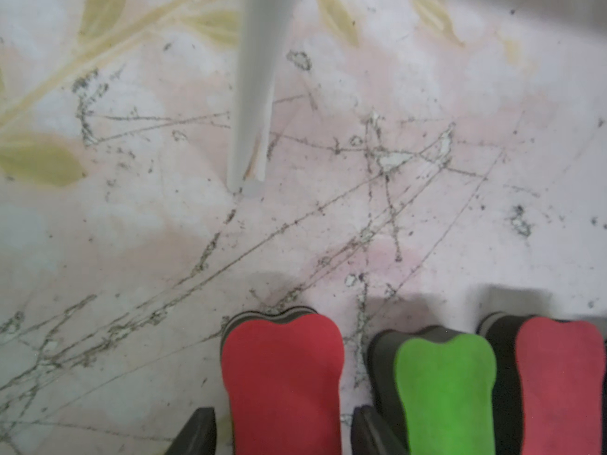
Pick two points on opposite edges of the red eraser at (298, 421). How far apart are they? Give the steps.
Physical size ≈ 3.1 cm
Edges: (233, 425), (339, 420)
Apparent size = √((339 − 233)² + (425 − 420)²) = 106 px
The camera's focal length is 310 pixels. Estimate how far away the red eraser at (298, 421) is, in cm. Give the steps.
Distance = focal length × physical size ÷ apparent size = 310 × 3.1 ÷ 106 = 9.1 cm
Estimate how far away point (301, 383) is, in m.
0.09
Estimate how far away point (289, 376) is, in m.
0.09
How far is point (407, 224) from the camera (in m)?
0.12
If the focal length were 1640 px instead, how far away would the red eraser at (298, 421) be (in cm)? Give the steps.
Distance = focal length × physical size ÷ apparent size = 1640 × 3.1 ÷ 106 = 48.0 cm
